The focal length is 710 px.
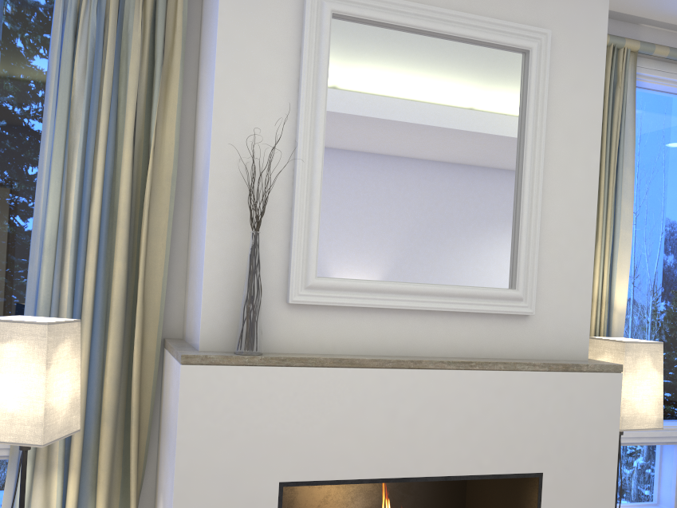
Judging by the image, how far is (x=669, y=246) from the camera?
10.3 ft

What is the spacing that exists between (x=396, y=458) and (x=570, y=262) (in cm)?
91

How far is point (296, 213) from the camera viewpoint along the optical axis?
206 centimetres

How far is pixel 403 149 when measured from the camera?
220cm

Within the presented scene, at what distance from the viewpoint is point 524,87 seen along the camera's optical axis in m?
2.34

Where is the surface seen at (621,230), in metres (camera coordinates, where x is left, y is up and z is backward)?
(-1.14, 0.09, -2.86)

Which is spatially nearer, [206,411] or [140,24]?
[206,411]

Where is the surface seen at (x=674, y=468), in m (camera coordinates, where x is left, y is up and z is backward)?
(-1.46, -0.93, -3.05)

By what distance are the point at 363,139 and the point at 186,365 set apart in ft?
2.80

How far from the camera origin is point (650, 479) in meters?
3.01

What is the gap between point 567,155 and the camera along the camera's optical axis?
2415 mm

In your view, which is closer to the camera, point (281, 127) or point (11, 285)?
point (281, 127)

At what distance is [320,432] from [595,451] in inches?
37.8

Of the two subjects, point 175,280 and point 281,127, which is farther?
point 175,280

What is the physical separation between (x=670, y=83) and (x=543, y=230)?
1.20 metres

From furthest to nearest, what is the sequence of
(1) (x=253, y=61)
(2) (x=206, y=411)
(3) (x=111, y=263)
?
(3) (x=111, y=263)
(1) (x=253, y=61)
(2) (x=206, y=411)

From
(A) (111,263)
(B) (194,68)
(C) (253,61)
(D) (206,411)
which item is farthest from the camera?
(B) (194,68)

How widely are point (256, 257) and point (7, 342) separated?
681mm

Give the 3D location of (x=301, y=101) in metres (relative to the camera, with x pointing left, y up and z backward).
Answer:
(0.11, 0.44, -2.08)

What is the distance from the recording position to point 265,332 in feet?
6.73

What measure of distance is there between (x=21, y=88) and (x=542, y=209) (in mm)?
1743

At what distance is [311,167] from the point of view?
2.09 metres

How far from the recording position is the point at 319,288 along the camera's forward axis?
2.08m
